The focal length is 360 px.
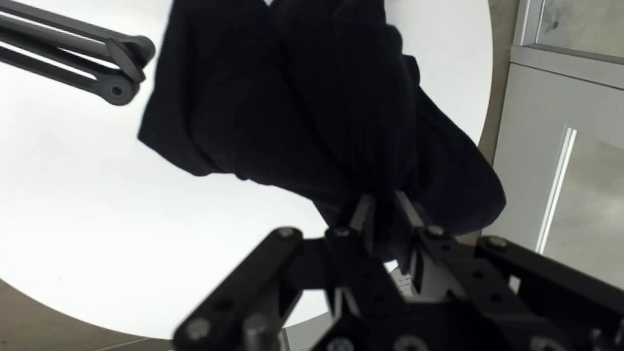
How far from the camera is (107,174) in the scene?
54.5 cm

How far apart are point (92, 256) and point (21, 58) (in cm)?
44.5

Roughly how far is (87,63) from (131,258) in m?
0.451

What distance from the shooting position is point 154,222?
59.8 centimetres

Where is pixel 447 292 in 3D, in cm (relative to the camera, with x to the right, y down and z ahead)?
(3.7, 3.2, 10.0)

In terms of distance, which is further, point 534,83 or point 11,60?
point 534,83

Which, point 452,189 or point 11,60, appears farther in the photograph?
point 11,60

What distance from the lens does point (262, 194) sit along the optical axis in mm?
620

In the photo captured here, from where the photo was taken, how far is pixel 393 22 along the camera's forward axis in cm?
53.6

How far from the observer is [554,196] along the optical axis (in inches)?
56.57

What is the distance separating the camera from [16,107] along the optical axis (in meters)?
0.477

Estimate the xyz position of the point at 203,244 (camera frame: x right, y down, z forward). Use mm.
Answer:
(-198, 120, 638)

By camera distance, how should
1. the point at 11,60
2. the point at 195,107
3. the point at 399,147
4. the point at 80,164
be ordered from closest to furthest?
the point at 399,147 < the point at 195,107 < the point at 11,60 < the point at 80,164

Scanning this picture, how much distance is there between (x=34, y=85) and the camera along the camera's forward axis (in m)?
0.471

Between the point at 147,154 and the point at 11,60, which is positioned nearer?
the point at 11,60

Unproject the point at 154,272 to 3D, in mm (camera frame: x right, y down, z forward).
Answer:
(-286, 172, 642)

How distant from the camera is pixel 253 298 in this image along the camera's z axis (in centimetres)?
9.5

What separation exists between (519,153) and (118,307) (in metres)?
1.585

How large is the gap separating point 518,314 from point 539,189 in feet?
5.501

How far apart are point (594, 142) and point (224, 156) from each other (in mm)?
1598

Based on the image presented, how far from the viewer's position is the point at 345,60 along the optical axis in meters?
0.179

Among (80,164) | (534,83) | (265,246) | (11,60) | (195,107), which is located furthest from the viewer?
(534,83)

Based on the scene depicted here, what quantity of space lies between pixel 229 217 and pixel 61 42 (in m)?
0.409
